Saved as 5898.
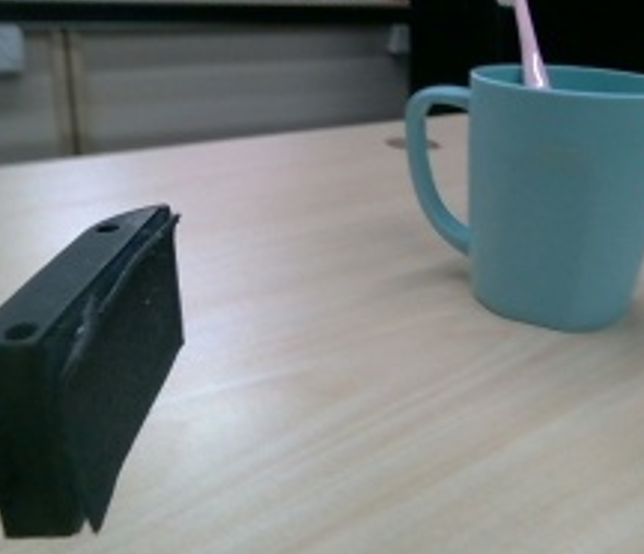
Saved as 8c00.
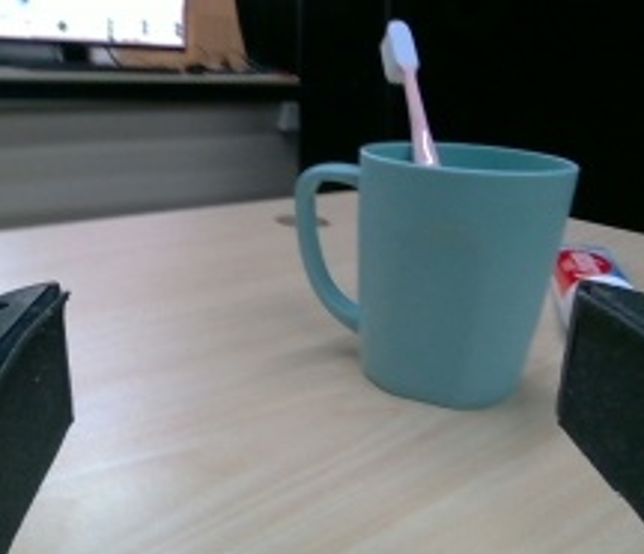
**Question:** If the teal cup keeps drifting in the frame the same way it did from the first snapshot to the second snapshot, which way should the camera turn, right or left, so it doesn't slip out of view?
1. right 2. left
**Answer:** 2.

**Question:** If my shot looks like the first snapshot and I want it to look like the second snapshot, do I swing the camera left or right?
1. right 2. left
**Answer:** 1.

